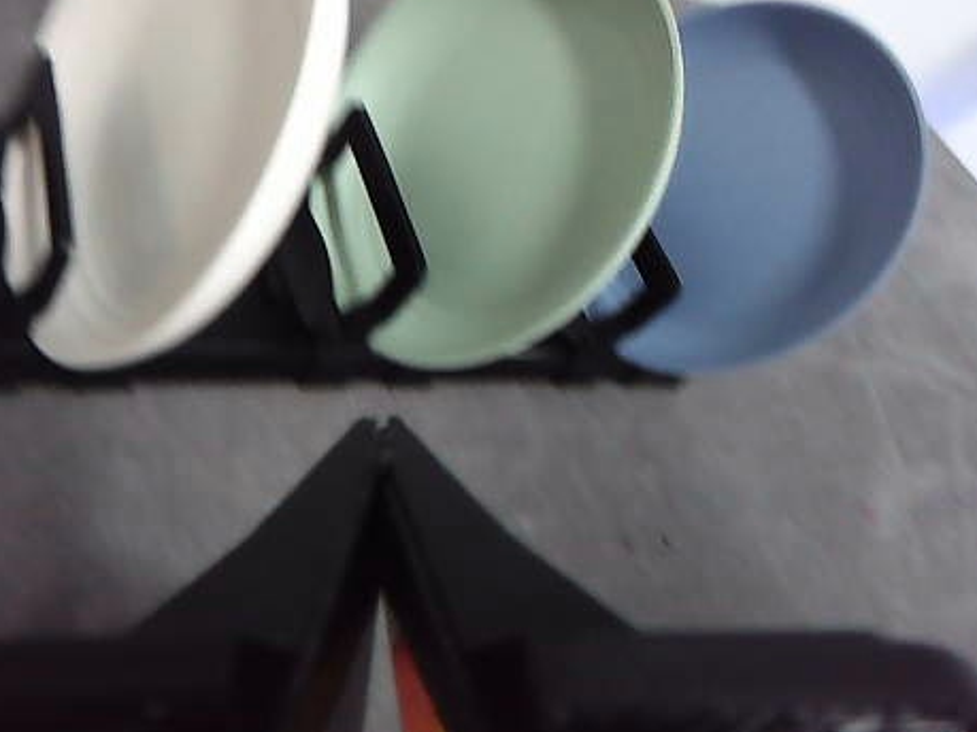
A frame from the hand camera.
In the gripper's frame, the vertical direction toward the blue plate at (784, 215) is down.
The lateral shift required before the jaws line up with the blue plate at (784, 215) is 20.4cm right.
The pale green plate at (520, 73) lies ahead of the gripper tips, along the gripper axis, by 32.4cm.
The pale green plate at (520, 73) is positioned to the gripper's right.
